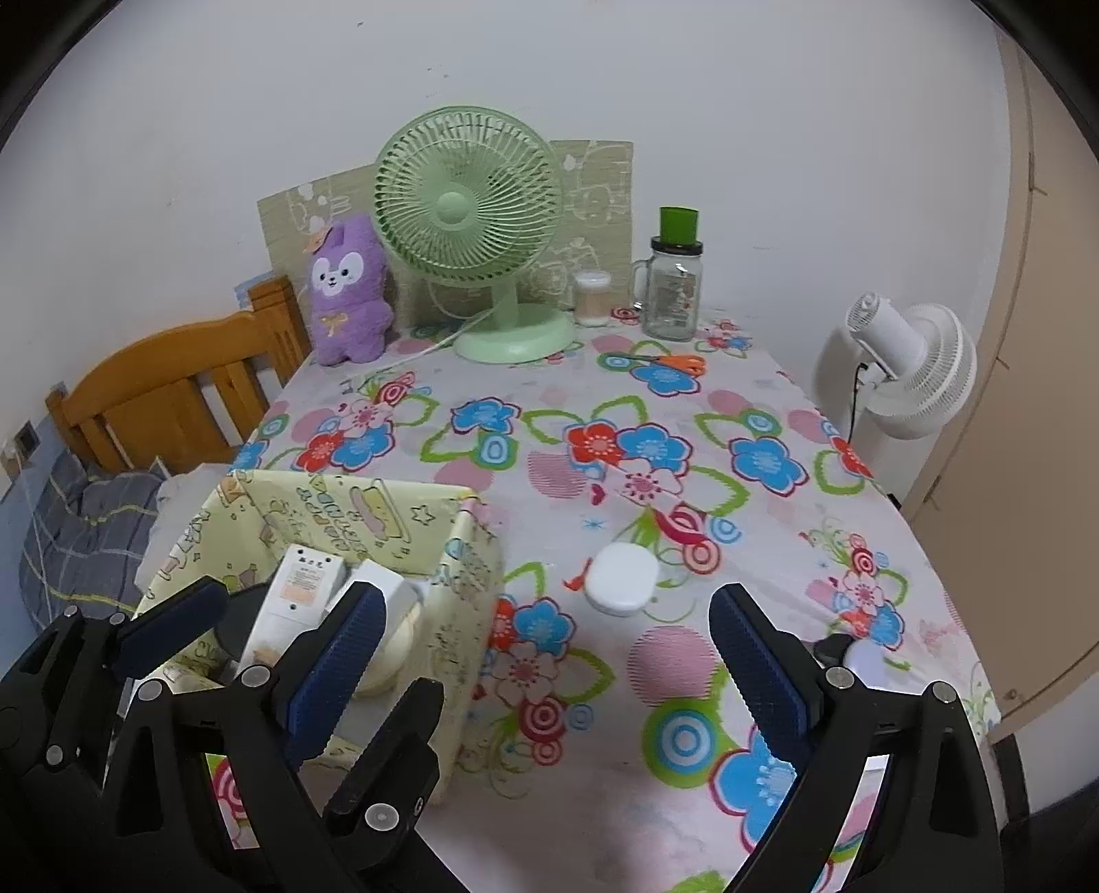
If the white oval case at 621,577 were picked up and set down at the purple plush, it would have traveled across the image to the left.
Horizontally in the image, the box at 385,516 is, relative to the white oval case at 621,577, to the left.
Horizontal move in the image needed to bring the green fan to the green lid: right.
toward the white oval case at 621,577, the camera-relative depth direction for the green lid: closer
